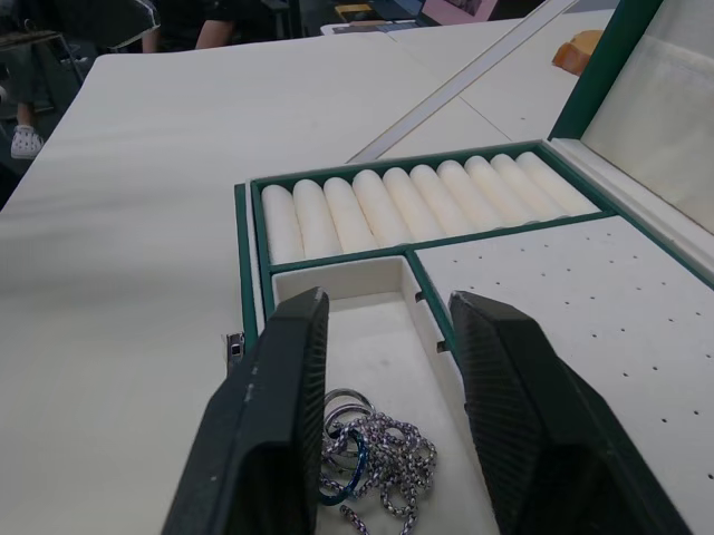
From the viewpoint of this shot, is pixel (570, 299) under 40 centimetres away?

yes

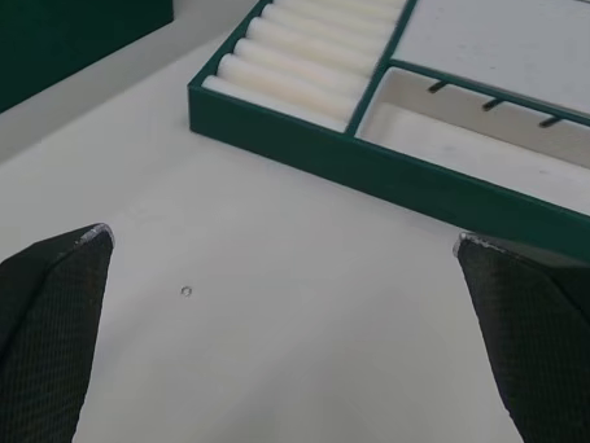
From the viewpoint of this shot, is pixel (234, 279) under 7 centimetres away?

no

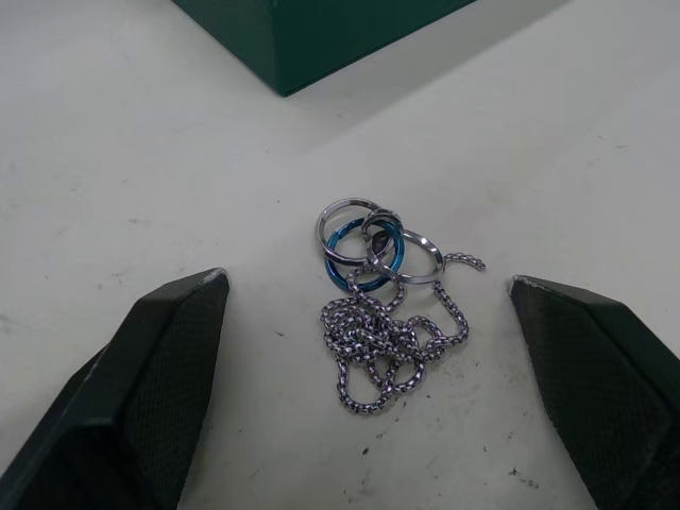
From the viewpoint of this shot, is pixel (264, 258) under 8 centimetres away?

no

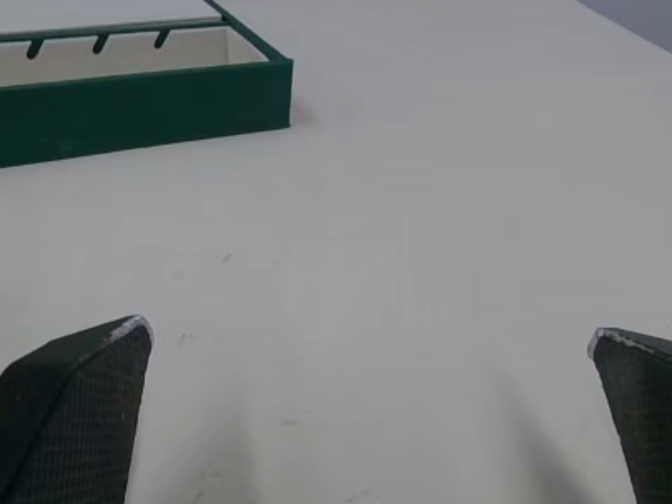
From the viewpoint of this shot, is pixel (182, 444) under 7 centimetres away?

no

